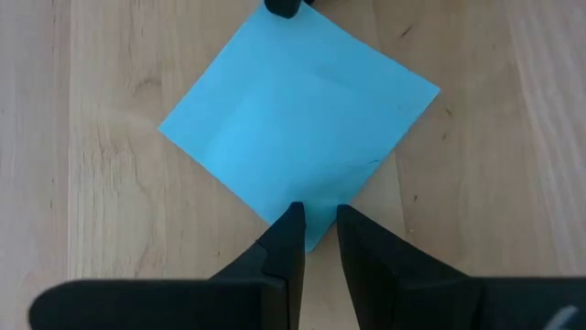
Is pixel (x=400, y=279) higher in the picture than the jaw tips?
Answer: No.
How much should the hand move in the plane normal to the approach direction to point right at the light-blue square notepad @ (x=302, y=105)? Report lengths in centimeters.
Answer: Shift 0.7 cm left and 4.0 cm up.
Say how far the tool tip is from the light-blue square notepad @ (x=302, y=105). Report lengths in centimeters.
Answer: The gap is 4.2 cm.
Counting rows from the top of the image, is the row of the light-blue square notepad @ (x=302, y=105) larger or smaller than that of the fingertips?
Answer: The row number is smaller for the light-blue square notepad @ (x=302, y=105).
